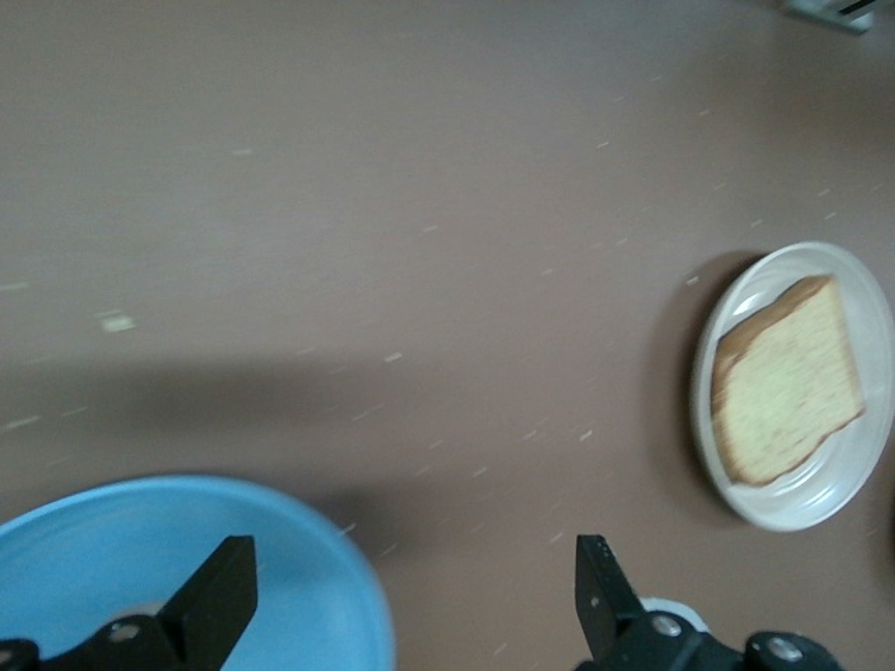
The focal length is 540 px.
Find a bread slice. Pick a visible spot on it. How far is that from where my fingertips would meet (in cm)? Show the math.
Where the fingertips would meet: pixel (418, 546), depth ≈ 16.4 cm
Bread slice: pixel (785, 376), depth ≈ 38.1 cm
Ahead = object depth - fingertip depth = 38.1 - 16.4 = 21.7 cm
Right of the fingertips ≈ 24.6 cm
Down from the fingertips ≈ -3.7 cm
Total distance = √(ahead² + right² + down²) = √(21.7² + 24.6² + (-3.7)²) = 33.0 cm
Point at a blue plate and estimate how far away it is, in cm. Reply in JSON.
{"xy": [106, 551], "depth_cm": 22.7}
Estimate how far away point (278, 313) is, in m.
0.26
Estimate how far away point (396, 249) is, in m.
0.28
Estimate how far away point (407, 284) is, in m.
0.28
